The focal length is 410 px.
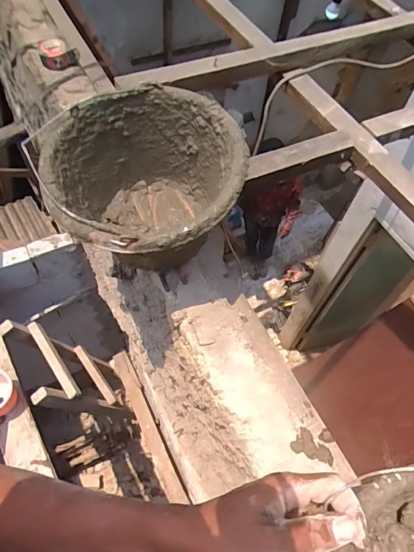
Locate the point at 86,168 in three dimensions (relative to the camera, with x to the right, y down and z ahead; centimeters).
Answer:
(-17.0, -15.2, 57.5)

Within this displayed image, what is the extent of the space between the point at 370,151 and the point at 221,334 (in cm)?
62.0

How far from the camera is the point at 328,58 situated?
1081mm

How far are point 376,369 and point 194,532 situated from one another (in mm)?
2292

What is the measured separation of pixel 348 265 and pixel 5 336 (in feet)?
6.603

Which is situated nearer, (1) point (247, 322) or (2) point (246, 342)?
(2) point (246, 342)

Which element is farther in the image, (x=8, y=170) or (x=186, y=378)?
(x=8, y=170)

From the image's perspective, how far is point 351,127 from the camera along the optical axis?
100.0 cm

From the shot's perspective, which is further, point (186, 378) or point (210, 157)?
point (186, 378)

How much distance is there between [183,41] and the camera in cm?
245.6

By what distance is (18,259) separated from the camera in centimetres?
174.1

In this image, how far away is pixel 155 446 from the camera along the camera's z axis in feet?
3.699

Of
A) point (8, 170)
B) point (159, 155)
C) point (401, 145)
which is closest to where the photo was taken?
point (159, 155)

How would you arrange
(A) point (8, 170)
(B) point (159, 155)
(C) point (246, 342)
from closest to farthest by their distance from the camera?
(C) point (246, 342) < (B) point (159, 155) < (A) point (8, 170)

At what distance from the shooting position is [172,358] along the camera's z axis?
0.724m

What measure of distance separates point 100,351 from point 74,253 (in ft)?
3.386

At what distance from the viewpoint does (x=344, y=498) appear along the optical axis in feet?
1.023

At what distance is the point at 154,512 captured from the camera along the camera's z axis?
1.083 ft

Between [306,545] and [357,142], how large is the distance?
2.818 ft

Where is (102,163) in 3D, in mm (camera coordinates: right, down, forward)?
(-153, -165, 598)

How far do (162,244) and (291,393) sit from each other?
0.312 meters

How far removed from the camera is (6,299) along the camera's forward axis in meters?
1.888

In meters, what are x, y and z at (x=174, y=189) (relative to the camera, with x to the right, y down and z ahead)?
(-0.054, -0.144, 0.679)
